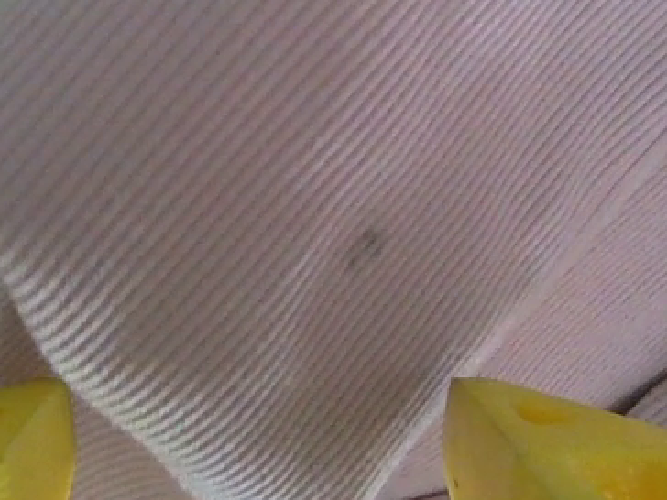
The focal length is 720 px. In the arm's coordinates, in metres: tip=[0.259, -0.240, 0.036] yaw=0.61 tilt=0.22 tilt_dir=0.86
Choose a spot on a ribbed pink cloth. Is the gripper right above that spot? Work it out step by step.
Ribbed pink cloth: at (440, 70)
Going straight down, the gripper lands at: (257, 411)
Error right in the picture ~ 0.027 m
Error up in the picture ~ 0.041 m
Picture right, in the arm's axes = (cos(yaw), sin(yaw)) = (cos(0.61), sin(0.61)) = (0.820, 0.573)
Picture up, in the arm's axes = (-sin(yaw), cos(yaw)) = (-0.573, 0.820)
Move = error right * picture right + error up * picture up = 0.027 * (0.820, 0.573) + 0.041 * (-0.573, 0.820) = (-0.001, 0.049) m
New position = tip + move = (0.259, -0.240) + (-0.001, 0.049) = (0.258, -0.191) m
Distance to move = sqrt((-0.001)**2 + 0.049**2) = 0.049 m
Lined up (within 0.02 m)? 0.049 >= 0.02, so no
